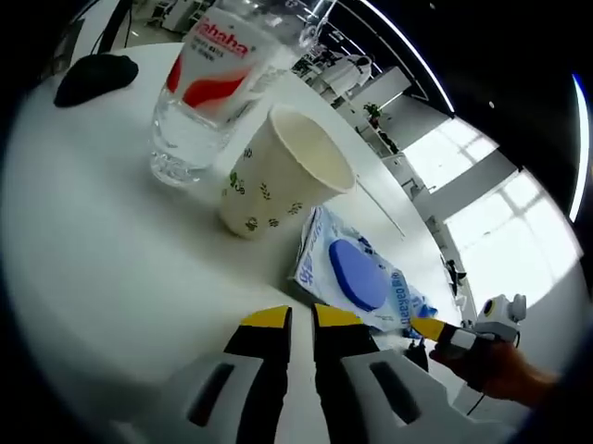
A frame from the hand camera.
Would the bottle at (207, 92) be on the left or right hand side of a person facing the camera head-on? Return JSON. Answer: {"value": "right"}
If the bottle at (207, 92) were pushed to the left in the image, would it end up nearer the photo's centre? Return JSON. Answer: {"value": "no"}
